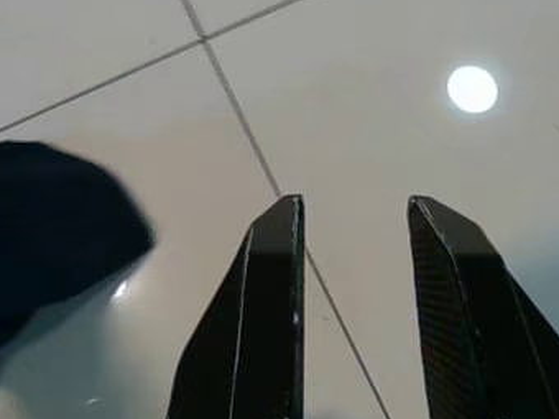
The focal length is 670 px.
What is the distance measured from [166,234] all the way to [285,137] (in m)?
0.16

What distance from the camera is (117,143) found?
28.52 inches

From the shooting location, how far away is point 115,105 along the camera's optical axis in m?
0.73

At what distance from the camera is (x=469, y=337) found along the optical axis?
0.08m

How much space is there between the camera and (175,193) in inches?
28.33

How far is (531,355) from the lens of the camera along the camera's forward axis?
0.08 meters

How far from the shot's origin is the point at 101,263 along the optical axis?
26.13 inches

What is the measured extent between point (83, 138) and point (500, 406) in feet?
2.31

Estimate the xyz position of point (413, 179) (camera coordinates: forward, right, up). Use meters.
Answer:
(0.721, 0.147, 0.033)

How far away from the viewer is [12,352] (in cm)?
71.3

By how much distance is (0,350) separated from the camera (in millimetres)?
701

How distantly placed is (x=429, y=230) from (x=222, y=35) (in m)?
0.67

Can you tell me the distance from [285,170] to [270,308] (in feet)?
2.11

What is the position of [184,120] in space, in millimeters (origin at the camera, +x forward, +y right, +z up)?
(725, -104, 98)

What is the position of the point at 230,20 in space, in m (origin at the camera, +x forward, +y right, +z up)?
(0.732, -0.055, 0.214)

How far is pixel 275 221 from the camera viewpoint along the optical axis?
0.10 meters
